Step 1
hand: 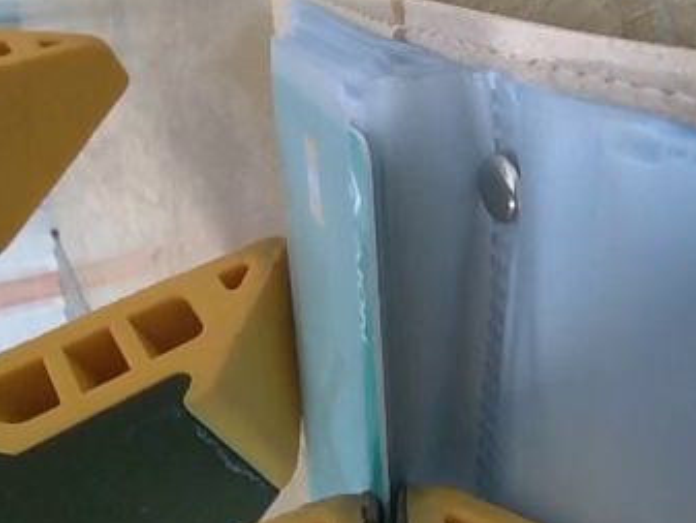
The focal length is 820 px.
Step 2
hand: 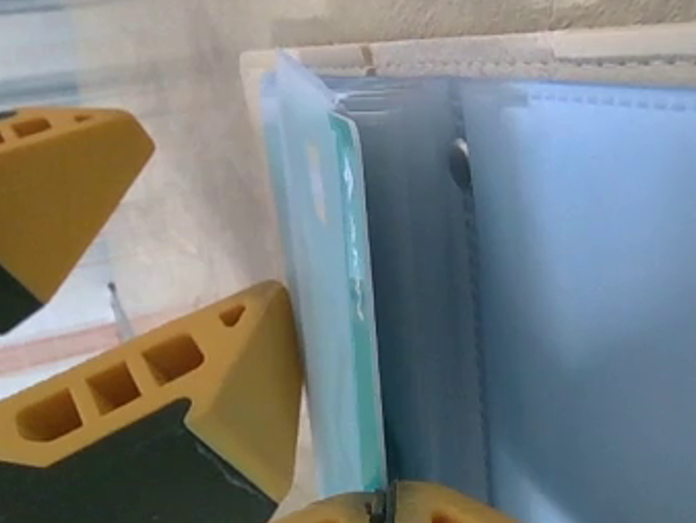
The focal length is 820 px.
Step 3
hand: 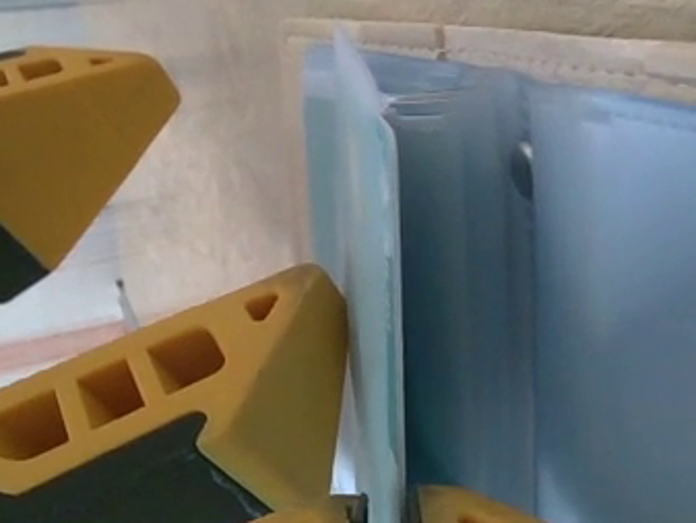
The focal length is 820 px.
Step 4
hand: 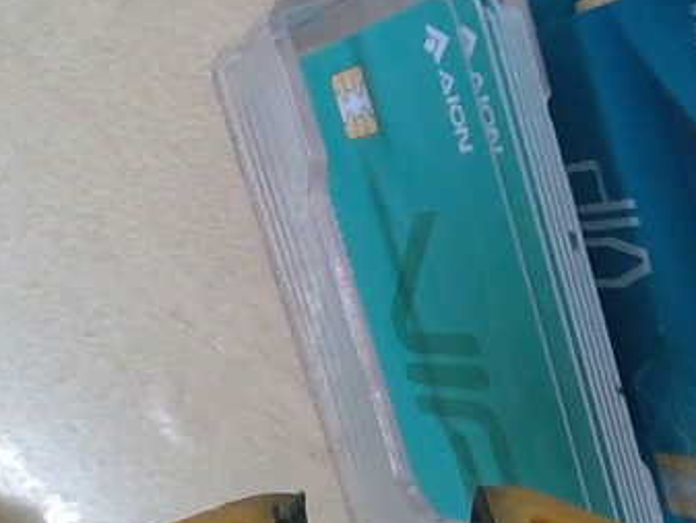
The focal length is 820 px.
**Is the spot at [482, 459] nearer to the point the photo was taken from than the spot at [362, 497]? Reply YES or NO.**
YES

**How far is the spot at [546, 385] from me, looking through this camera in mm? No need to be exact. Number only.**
115

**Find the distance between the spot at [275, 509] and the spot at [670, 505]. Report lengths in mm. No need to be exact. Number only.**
75

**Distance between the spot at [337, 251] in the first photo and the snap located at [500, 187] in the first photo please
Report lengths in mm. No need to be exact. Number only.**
24

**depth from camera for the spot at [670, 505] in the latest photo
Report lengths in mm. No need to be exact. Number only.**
129

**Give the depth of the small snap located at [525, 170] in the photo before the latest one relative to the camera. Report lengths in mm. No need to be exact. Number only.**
97

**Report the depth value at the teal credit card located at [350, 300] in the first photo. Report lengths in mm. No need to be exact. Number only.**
102

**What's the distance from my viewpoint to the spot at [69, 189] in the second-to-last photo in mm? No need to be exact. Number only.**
214

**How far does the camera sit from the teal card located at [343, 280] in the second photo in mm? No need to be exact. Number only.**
102

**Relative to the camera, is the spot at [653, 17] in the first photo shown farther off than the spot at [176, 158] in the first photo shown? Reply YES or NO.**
NO

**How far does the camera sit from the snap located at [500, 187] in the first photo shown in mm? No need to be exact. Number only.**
92

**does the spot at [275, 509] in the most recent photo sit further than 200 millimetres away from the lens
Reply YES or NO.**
NO

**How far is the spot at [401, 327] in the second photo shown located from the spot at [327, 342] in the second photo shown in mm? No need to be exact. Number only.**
24

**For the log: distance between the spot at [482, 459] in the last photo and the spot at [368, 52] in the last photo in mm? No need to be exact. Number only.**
66

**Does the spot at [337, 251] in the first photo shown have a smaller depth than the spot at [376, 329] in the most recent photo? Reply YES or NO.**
YES

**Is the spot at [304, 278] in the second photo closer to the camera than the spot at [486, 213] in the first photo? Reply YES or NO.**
NO

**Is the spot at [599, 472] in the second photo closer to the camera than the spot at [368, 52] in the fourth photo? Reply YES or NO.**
YES

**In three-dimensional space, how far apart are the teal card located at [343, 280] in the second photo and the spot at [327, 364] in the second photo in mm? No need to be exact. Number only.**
34

